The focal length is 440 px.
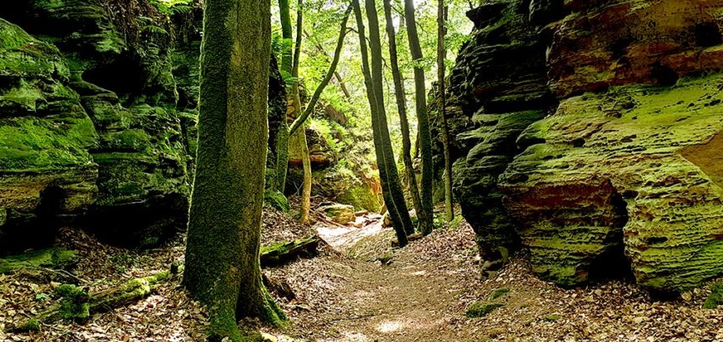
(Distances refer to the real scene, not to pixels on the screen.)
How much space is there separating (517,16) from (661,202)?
19.1 feet

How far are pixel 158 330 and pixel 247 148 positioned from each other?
107 inches

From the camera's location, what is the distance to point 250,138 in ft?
22.1

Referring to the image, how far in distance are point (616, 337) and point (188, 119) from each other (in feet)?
35.1

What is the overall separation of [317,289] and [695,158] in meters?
7.52

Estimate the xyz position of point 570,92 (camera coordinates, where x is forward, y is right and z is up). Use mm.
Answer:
(8149, 3968, 1492)

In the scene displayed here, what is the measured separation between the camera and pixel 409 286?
10959 mm

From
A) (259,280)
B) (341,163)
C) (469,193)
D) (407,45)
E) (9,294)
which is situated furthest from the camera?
(341,163)

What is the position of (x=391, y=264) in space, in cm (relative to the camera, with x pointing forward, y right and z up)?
(1413, 97, -301)

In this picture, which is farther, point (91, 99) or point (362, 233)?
point (362, 233)

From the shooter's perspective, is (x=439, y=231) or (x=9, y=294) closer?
(x=9, y=294)

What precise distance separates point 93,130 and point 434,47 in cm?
1490

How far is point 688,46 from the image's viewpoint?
21.3ft

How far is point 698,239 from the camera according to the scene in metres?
5.43

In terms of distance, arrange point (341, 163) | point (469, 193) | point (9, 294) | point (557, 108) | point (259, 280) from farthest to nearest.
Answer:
point (341, 163) → point (469, 193) → point (557, 108) → point (259, 280) → point (9, 294)

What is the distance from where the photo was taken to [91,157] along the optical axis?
23.5 ft

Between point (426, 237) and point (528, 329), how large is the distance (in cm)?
965

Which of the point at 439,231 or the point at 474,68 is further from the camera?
the point at 439,231

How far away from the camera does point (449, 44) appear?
593 inches

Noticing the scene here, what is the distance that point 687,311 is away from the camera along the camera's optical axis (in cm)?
509

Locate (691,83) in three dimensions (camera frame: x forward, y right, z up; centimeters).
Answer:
(643, 498, 131)

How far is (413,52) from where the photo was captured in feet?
53.4

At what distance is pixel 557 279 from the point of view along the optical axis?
24.5 ft
